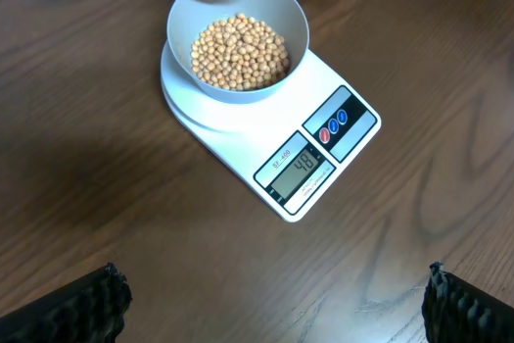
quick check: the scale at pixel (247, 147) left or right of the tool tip left
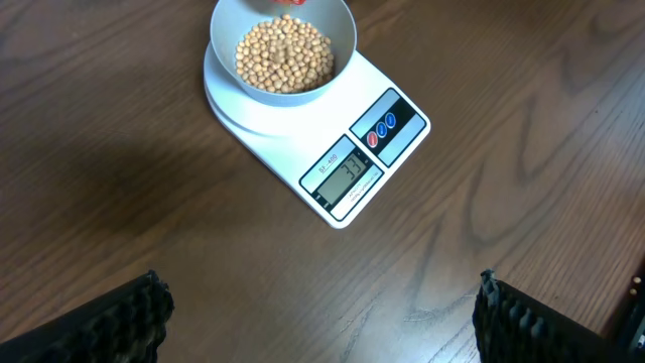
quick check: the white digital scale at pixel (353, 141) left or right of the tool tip right
